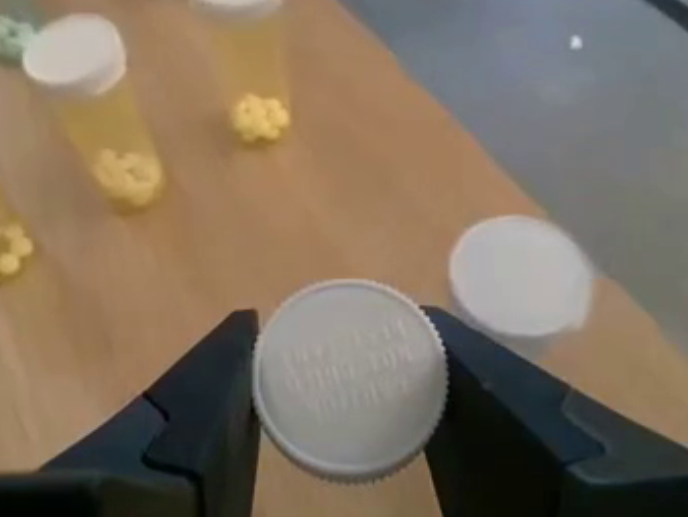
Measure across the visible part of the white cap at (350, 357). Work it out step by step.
Physical size ≈ 2.6 cm
Edge pixels: (350, 279), (350, 481)
Size in the image = 481 - 279 = 202 px
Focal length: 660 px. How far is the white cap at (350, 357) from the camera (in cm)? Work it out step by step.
Distance = focal length × physical size / size in the image = 660 × 2.6 / 202 = 8.5 cm
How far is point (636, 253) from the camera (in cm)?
129.8
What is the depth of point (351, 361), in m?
0.086
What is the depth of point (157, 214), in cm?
22.1
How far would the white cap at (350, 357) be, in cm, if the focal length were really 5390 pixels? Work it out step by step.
Distance = focal length × physical size / size in the image = 5390 × 2.6 / 202 = 69.4 cm
